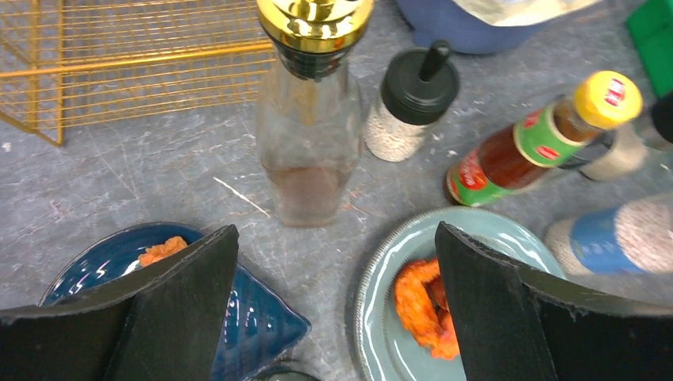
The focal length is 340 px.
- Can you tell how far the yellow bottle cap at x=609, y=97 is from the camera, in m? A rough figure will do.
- Approximately 0.19 metres.
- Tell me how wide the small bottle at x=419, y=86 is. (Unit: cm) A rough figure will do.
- Probably around 6 centimetres.
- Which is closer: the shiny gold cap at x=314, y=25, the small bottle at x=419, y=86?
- That's the shiny gold cap.
